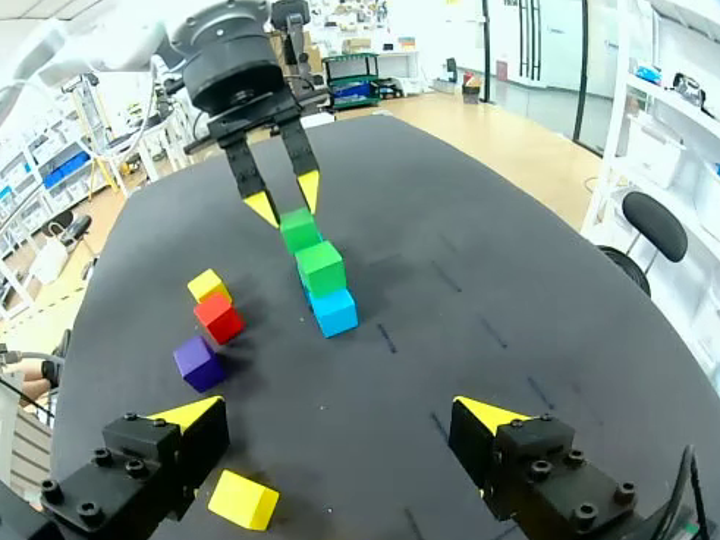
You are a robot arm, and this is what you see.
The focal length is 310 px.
Q: To make 'the green cube @ 321,273 is ___ the camera than the yellow cube @ 241,501' false, which would you put in the blank, farther from or closer to?
A: closer to
Q: A curtain is raised over the photo from its bottom edge. Which of the purple cube @ 198,366 or the yellow cube @ 241,501 gets covered first?
A: the yellow cube
Q: If the yellow cube @ 241,501 gets picked up only if it is not farther from the camera than the green cube @ 321,273, does the yellow cube @ 241,501 get picked up?
A: yes
Q: Someone told to hand over the left one of the purple cube @ 198,366 and the green cube @ 321,273, as seen in this photo, gives the purple cube @ 198,366. Was that wrong?
A: no
